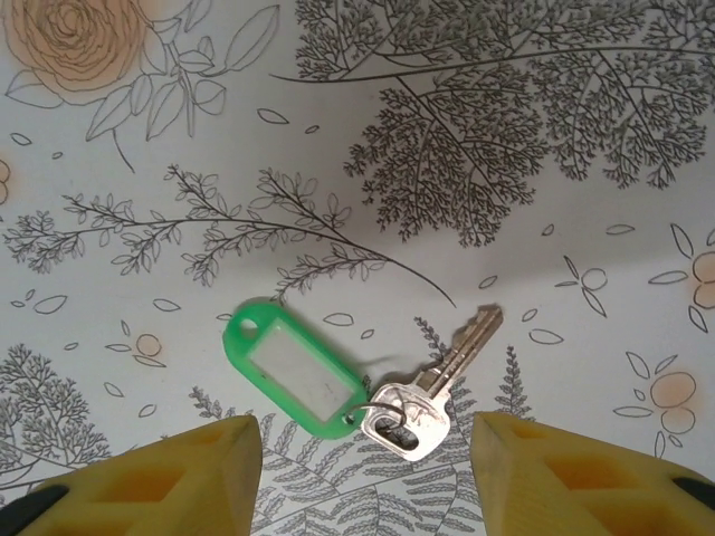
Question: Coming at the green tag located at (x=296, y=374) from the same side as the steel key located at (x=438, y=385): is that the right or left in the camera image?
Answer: right

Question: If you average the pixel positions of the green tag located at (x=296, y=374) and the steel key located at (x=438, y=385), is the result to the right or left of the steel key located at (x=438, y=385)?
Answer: left

